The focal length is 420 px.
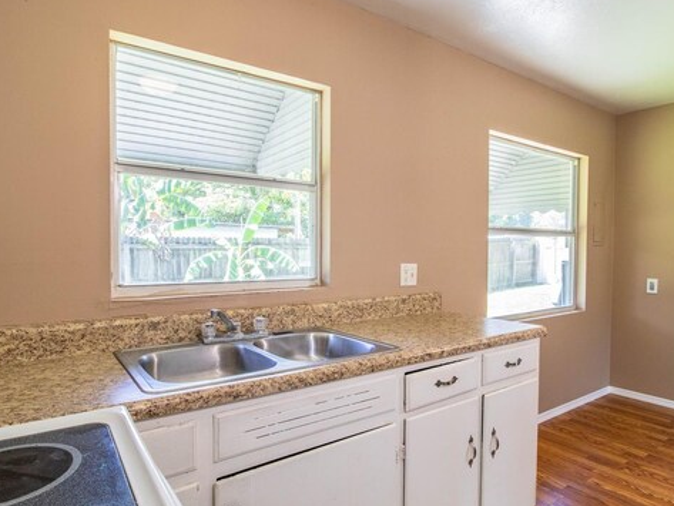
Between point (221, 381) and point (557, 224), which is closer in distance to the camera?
point (221, 381)

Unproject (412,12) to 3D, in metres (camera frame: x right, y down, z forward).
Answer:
(0.36, -1.14, 2.06)

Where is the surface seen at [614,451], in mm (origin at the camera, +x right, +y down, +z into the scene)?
(1704, 1220, 2605)

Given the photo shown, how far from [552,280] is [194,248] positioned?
2734 mm

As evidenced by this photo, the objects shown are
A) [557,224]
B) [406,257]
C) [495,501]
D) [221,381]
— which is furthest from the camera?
[557,224]

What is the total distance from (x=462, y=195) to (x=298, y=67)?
1186 millimetres

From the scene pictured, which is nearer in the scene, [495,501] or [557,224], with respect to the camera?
[495,501]

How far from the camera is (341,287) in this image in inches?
76.3

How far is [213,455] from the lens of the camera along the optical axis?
1.02m

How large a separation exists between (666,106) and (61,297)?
418cm

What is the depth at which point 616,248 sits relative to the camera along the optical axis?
3633 mm

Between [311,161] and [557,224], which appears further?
[557,224]

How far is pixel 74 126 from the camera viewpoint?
4.41 ft

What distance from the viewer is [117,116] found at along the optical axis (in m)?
1.50

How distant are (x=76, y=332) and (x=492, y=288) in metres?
2.37

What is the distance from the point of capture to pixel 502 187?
285cm

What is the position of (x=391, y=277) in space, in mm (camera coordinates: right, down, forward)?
(269, 124, 2127)

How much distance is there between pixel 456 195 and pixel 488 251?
1.53 ft

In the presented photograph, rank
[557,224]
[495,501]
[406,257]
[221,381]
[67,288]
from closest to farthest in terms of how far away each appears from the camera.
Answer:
[221,381] < [67,288] < [495,501] < [406,257] < [557,224]

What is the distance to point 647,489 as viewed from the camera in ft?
7.18

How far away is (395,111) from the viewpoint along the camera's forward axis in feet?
7.08

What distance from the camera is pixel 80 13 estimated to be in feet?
4.44

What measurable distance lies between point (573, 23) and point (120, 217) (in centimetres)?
230
